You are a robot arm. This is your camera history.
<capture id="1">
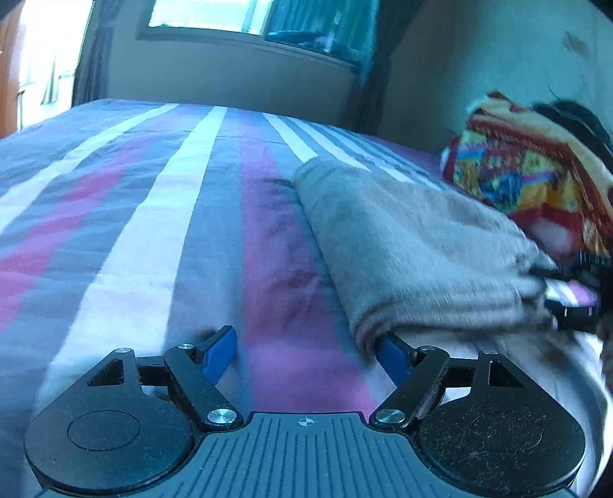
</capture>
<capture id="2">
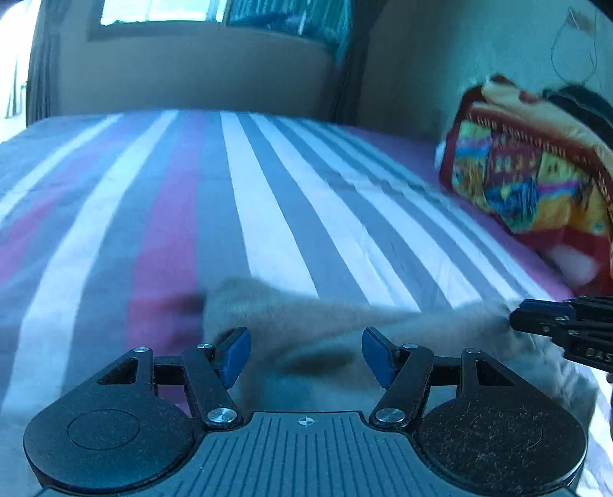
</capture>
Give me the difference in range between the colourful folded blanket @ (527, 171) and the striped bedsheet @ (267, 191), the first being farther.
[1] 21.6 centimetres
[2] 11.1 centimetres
2
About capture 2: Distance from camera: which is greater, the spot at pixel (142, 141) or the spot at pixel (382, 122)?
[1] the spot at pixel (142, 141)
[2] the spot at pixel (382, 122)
2
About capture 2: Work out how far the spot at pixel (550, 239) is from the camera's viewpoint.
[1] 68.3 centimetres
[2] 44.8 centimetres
2
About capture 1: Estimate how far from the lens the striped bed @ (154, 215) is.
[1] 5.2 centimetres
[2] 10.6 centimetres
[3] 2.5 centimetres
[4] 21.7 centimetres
4
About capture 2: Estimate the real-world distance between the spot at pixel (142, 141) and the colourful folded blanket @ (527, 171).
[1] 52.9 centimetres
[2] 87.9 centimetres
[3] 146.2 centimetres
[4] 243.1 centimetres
2
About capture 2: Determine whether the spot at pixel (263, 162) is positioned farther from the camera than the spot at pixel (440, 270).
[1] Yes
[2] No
1
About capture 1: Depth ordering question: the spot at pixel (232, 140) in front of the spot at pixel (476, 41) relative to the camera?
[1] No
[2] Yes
2
